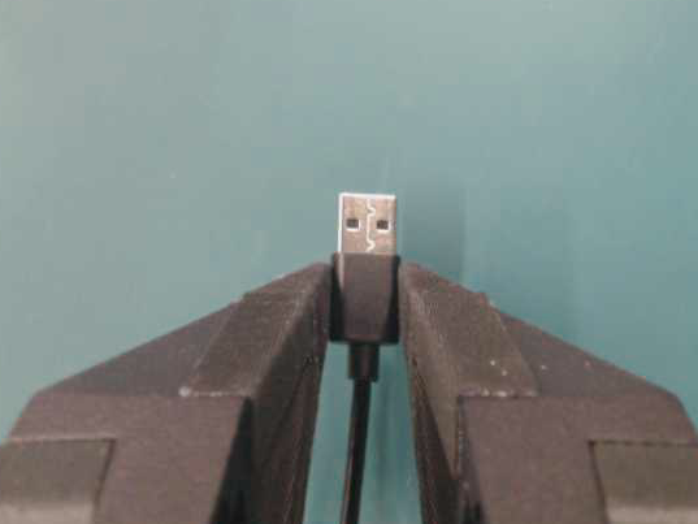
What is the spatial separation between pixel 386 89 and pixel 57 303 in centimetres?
8.2

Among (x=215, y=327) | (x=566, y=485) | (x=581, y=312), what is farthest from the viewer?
(x=581, y=312)

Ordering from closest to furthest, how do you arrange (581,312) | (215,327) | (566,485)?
(566,485)
(215,327)
(581,312)

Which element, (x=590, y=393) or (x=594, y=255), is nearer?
(x=590, y=393)

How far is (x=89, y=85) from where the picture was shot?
0.18 metres

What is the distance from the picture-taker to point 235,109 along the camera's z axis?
18.0cm

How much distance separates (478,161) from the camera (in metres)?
0.18

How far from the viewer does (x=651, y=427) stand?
0.08 m

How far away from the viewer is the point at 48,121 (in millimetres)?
181

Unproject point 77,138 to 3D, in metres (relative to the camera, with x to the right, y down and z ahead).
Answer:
(-0.057, -0.026, 0.181)

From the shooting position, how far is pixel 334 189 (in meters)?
0.18

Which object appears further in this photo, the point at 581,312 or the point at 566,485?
the point at 581,312

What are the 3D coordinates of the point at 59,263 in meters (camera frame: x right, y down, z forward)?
(-0.060, 0.000, 0.177)

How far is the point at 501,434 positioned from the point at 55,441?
40 mm

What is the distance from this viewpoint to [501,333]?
4.11 inches

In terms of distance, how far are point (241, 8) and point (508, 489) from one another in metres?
0.14

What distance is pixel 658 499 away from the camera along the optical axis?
68 millimetres

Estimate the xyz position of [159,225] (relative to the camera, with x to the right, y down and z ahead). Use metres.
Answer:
(-0.039, -0.008, 0.177)

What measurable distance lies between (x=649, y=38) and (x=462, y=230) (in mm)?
58

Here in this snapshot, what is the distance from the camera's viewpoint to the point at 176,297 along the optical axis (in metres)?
0.17

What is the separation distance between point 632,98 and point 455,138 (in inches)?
1.51

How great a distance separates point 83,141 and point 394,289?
7.4 cm
